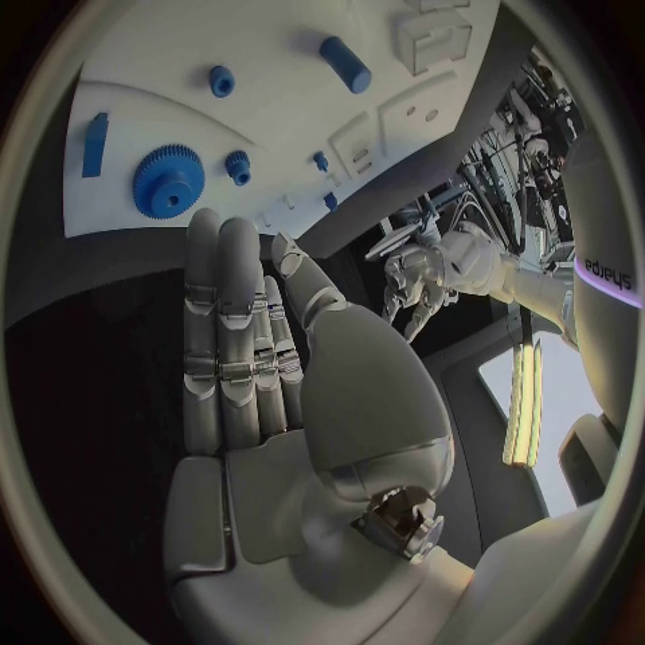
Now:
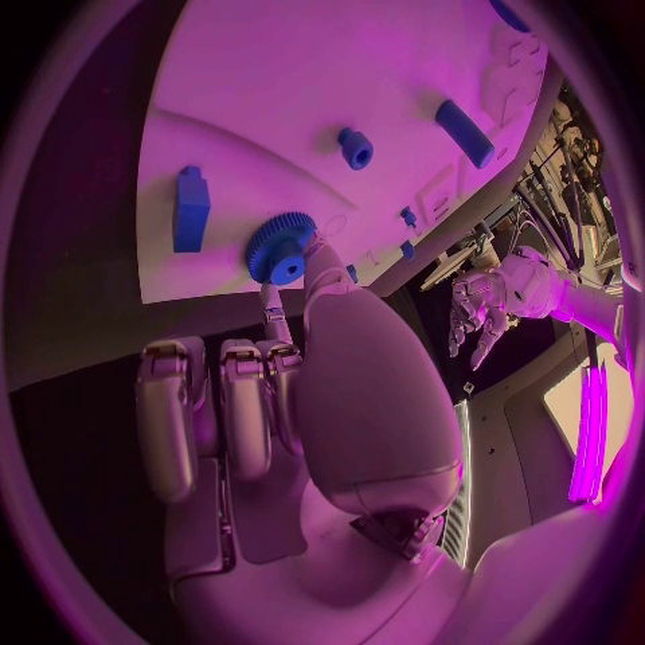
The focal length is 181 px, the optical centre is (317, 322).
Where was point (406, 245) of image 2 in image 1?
[330, 197]
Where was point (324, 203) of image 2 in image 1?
[220, 139]
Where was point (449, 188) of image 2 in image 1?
[367, 139]
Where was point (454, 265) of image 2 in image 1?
[399, 239]
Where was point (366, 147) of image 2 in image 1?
[226, 77]
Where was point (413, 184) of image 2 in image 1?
[321, 128]
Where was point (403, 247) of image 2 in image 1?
[327, 199]
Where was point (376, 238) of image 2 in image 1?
[290, 182]
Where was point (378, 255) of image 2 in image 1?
[294, 200]
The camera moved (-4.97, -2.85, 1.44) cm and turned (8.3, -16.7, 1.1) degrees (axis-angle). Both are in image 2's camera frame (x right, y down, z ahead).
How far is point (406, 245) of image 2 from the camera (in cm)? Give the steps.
In image 1: (330, 197)
Lens distortion: too large to triangulate
Depth ≈ 27.5 cm
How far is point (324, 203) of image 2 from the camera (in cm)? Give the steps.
In image 1: (220, 139)
Lens distortion: too large to triangulate
Depth ≈ 12.3 cm
